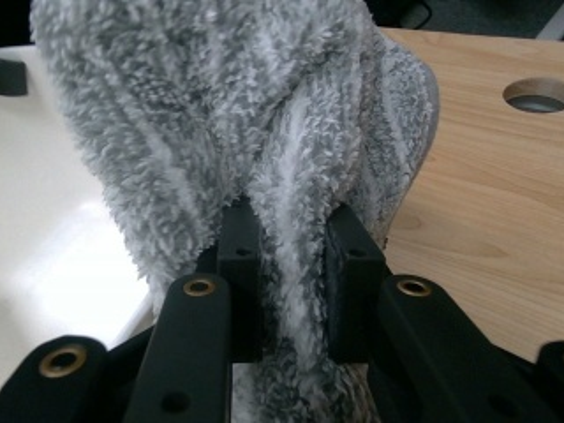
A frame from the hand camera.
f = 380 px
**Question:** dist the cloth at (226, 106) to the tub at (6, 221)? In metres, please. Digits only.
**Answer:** 0.291

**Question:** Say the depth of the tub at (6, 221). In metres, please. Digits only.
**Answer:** 0.291

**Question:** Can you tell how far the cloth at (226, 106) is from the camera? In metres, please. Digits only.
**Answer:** 0.093

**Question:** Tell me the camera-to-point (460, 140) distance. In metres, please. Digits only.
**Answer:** 0.314

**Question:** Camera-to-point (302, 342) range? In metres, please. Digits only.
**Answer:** 0.079

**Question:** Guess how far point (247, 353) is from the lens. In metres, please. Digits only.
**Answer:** 0.077

